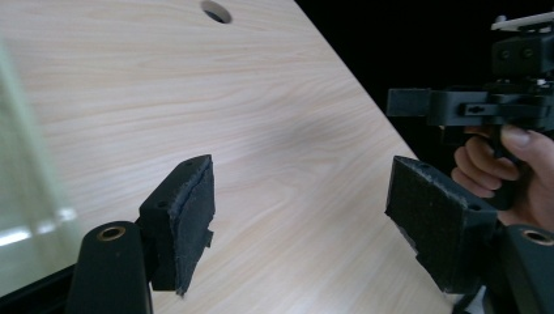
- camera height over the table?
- 8.8 inches
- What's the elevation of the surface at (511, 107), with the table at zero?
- 7.6 inches
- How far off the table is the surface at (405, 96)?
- 5.6 inches
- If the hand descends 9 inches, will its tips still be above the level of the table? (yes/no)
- no
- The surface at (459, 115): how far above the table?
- 6.7 inches
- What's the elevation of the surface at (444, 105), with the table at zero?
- 6.7 inches
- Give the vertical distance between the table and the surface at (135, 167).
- 0.0 inches
